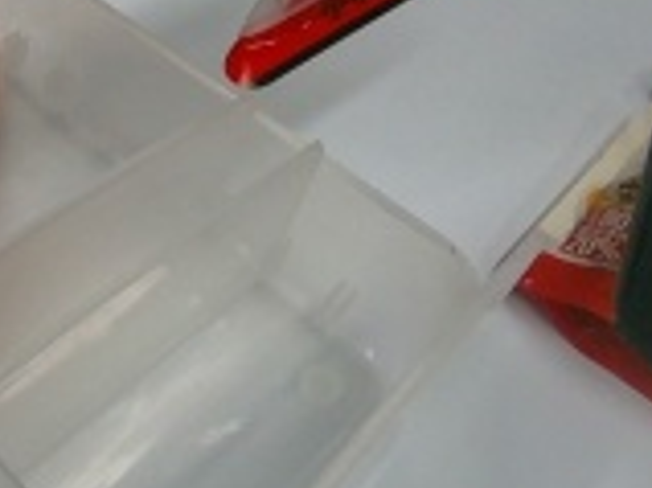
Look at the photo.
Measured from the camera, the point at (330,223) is 0.265 m away.
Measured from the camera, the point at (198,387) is 0.260 m away.
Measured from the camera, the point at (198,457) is 0.246 m away.
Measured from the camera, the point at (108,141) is 0.302 m away.
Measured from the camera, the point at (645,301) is 0.092 m away.
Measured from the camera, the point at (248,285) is 0.279 m away.
